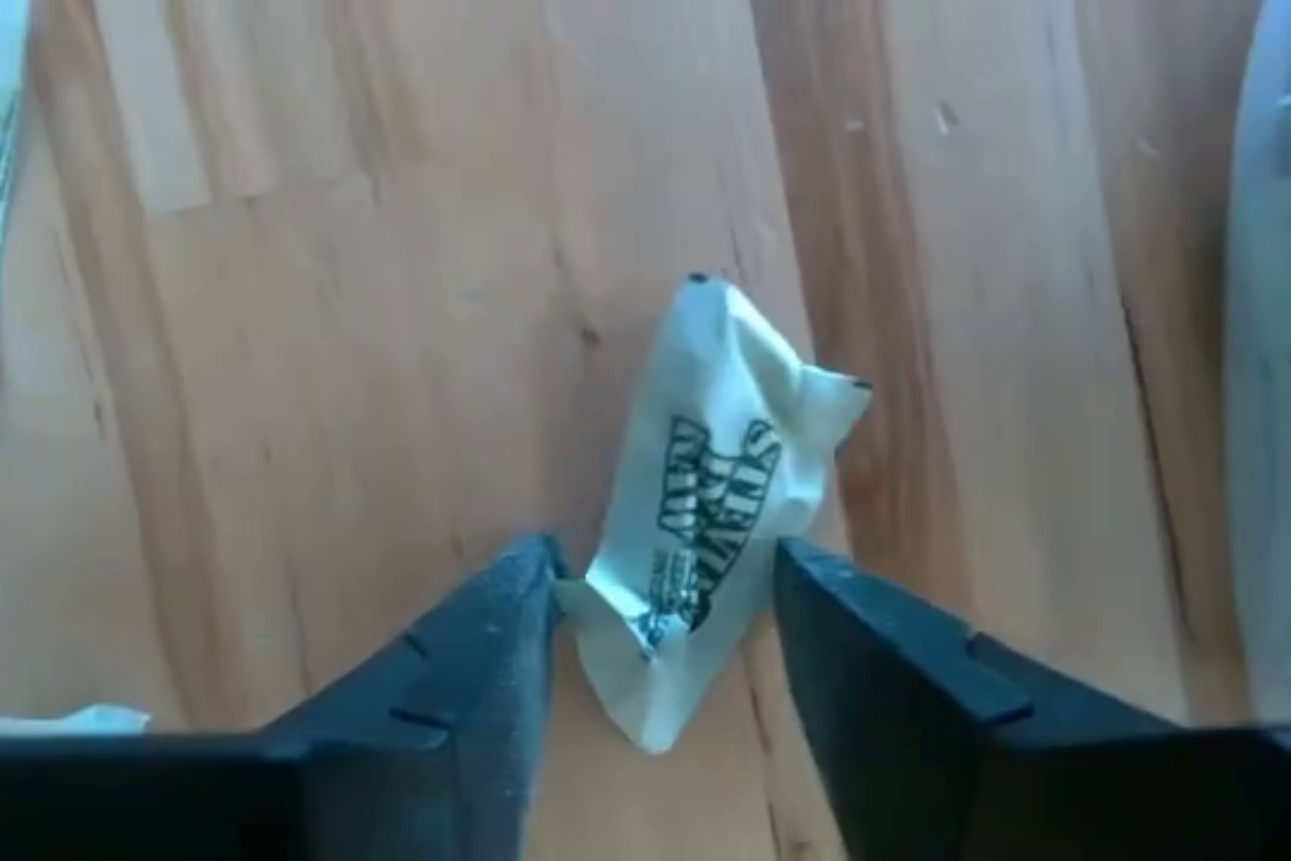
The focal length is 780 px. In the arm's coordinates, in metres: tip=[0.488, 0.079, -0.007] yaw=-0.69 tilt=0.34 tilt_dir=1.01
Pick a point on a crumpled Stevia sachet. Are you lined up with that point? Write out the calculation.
Crumpled Stevia sachet: pixel (711, 501)
Spot straight below the gripper: (671, 565)
Offset right in the picture ~ 0.005 m
Offset up in the picture ~ 0.010 m
Picture right, in the arm's axes = (cos(yaw), sin(yaw)) = (cos(-0.69), sin(-0.69)) = (0.771, -0.637)
Picture up, in the arm's axes = (-sin(yaw), cos(yaw)) = (0.637, 0.771)
Move = offset right * picture right + offset up * picture up = 0.005 * (0.771, -0.637) + 0.010 * (0.637, 0.771) = (0.010, 0.005) m
Target = tip + move = (0.488, 0.079) + (0.010, 0.005) = (0.498, 0.084) m
Distance to move = sqrt(0.010**2 + 0.005**2) = 0.011 m
Lined up (within 0.02 m)? 0.011 < 0.02, so yes
